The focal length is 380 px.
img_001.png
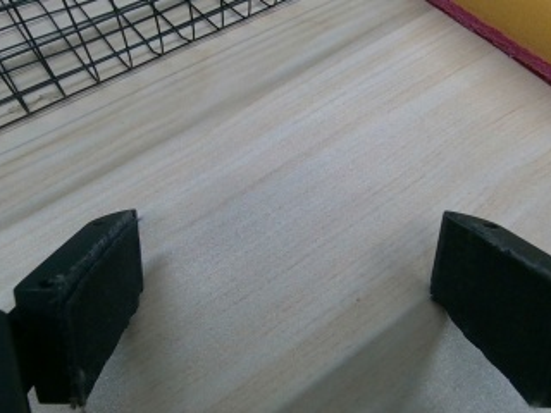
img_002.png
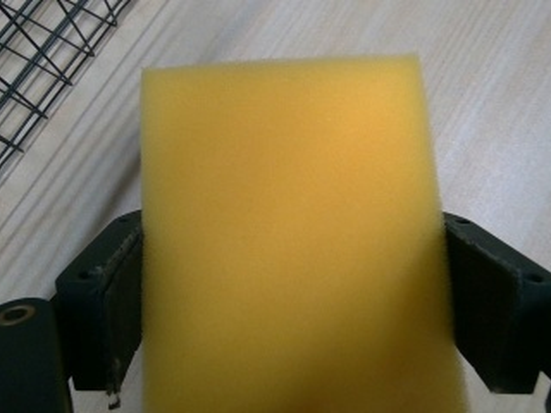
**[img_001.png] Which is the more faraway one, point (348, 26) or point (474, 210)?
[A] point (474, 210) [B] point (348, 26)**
B

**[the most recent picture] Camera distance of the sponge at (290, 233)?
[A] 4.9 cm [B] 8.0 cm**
B

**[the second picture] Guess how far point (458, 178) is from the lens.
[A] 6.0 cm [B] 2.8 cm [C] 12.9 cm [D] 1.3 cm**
C

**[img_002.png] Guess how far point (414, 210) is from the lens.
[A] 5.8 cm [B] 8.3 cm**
B

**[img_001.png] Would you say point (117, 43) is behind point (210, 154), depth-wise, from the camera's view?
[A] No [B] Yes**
B

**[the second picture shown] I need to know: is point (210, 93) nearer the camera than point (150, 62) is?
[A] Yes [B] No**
A

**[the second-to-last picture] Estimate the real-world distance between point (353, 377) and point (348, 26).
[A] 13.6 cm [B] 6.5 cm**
A

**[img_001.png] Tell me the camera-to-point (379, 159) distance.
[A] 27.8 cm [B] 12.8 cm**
B

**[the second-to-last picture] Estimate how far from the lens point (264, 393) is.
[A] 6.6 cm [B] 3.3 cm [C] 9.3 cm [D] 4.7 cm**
C

